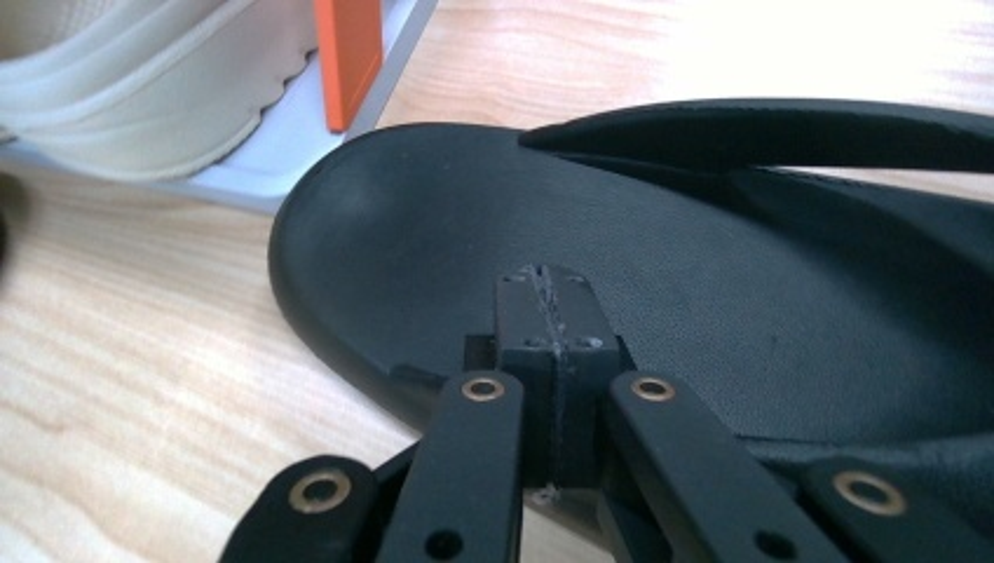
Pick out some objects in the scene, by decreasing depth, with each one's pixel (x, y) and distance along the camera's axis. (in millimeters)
- white shoe rack: [291, 134], 191 mm
- white shoe: [148, 90], 159 mm
- black flip-flop: [817, 317], 140 mm

